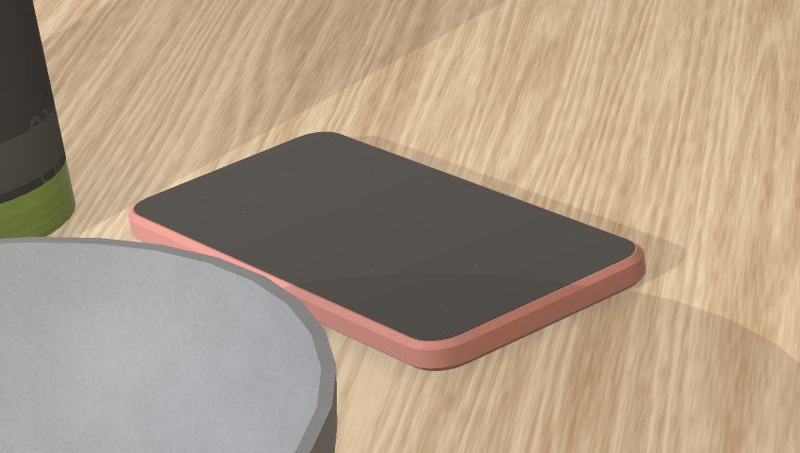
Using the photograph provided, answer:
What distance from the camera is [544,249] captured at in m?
0.740

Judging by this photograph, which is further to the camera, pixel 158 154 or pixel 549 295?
pixel 158 154

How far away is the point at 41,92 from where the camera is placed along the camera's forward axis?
817 mm

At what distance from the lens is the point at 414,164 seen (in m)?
0.809

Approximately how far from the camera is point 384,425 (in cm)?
68.1

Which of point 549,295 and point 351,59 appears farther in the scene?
point 351,59

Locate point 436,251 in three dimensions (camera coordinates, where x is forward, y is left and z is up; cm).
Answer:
(75.0, -0.9, -0.7)

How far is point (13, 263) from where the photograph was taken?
65.2 centimetres

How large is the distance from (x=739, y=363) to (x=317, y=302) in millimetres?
115

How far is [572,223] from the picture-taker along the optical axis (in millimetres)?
754

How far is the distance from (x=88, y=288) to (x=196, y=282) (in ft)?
0.107

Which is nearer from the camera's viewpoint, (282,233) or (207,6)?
(282,233)

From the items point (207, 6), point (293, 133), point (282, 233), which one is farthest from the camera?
point (207, 6)

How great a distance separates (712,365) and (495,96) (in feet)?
0.679

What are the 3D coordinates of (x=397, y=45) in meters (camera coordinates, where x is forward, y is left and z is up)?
(0.928, 0.001, 0.058)

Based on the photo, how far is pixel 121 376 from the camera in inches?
25.32

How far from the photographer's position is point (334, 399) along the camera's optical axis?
0.558 metres

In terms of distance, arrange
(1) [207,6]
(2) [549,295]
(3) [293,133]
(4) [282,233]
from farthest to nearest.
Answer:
(1) [207,6]
(3) [293,133]
(4) [282,233]
(2) [549,295]

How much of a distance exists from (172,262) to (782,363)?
15.0 centimetres

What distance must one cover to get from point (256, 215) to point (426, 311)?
0.092 meters

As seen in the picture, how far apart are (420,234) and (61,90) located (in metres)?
0.216

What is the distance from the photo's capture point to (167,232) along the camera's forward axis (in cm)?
79.2

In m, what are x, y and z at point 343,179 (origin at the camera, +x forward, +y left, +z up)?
(0.806, 0.016, 0.013)
